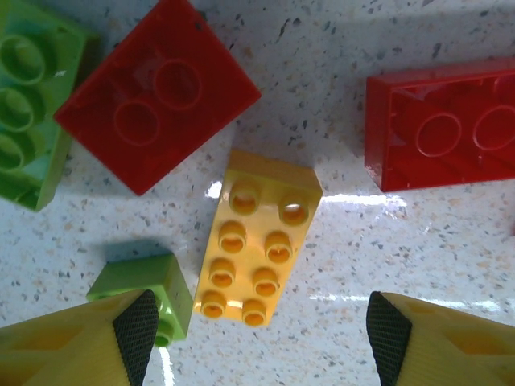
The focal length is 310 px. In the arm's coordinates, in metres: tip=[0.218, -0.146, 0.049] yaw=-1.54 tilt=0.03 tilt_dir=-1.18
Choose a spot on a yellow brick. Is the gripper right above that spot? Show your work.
Yellow brick: at (256, 241)
Spot straight below the gripper: (260, 263)
Gap right in the image ≈ -0.001 m
Gap up in the image ≈ 0.009 m
Image right, in the arm's axes = (cos(yaw), sin(yaw)) = (cos(-1.54), sin(-1.54)) = (0.031, -1.000)
Image up, in the arm's axes = (-sin(yaw), cos(yaw)) = (1.000, 0.031)
Move = gap right × image right + gap up × image up = -0.001 × (0.031, -1.000) + 0.009 × (1.000, 0.031) = (0.009, 0.001) m
New position = tip + move = (0.218, -0.146) + (0.009, 0.001) = (0.227, -0.145) m
Length of the move = √(0.009² + 0.001²) = 0.009 m
Lined up (within 0.02 m)? 0.009 < 0.02, so yes
